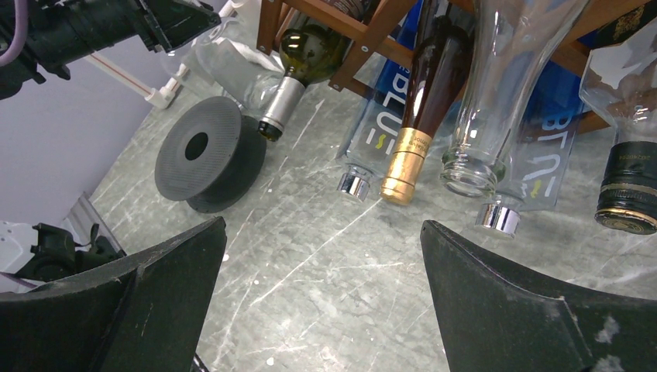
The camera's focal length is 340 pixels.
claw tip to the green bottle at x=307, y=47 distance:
27.4 centimeters.
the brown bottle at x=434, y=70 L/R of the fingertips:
Right.
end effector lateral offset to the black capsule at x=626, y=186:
Right: 17.4 centimeters.
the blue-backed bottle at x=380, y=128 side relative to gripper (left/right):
Right.
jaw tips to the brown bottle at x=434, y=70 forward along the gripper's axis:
18.6 centimeters.
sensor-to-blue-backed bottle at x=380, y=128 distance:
37.0 centimeters.
